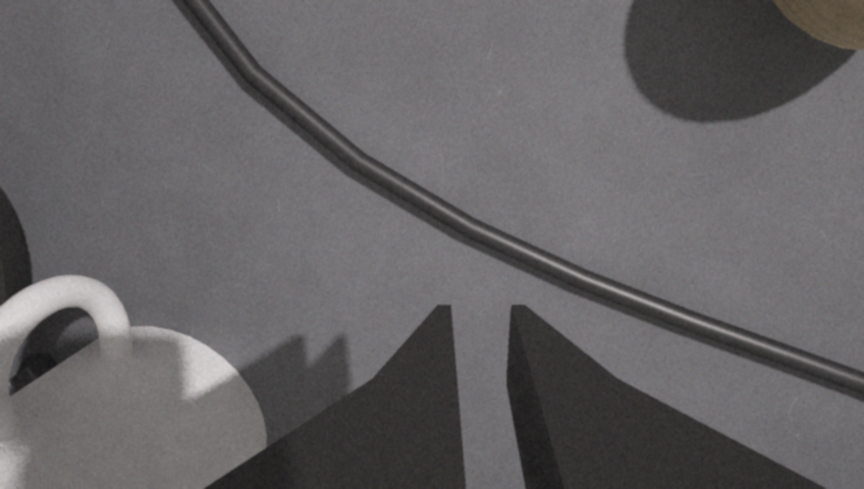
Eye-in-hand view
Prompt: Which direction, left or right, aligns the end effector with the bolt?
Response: Left

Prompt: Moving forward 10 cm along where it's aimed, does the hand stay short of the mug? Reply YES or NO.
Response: NO

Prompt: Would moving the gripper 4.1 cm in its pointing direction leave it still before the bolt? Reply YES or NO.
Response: YES

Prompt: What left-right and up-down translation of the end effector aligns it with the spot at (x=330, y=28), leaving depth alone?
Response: 4.0 cm to the left and 5.1 cm up

